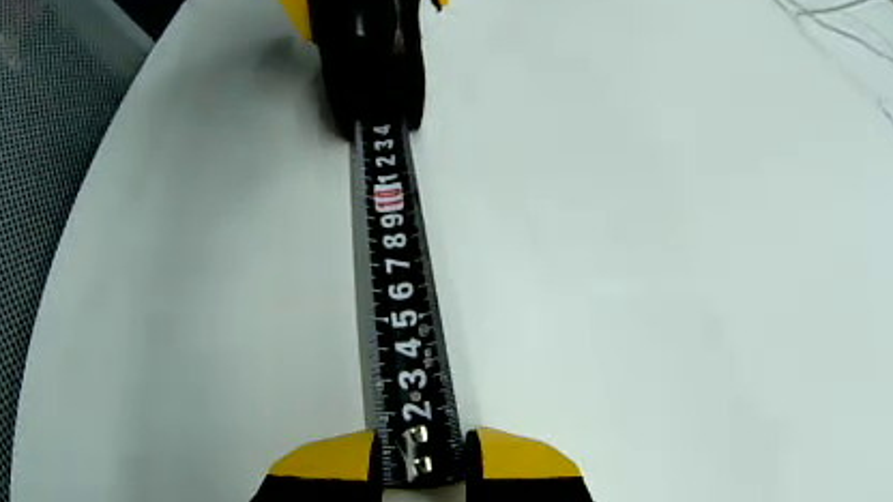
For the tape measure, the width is 2 cm.
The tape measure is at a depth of 12 cm.
